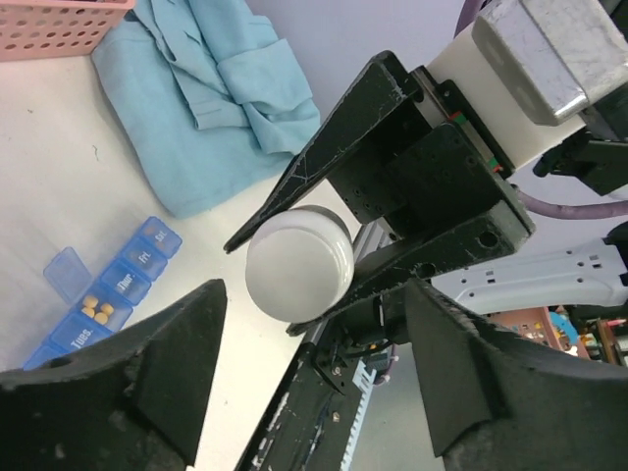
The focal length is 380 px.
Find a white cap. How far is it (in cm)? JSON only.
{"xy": [299, 257], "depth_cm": 15.1}
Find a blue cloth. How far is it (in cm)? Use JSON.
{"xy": [208, 92], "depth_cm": 49.1}
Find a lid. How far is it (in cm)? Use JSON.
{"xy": [66, 274], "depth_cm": 27.4}
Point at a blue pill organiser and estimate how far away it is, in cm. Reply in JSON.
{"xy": [125, 282], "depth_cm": 31.9}
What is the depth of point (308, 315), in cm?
15.4
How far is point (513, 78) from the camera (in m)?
0.126
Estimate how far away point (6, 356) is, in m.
0.262
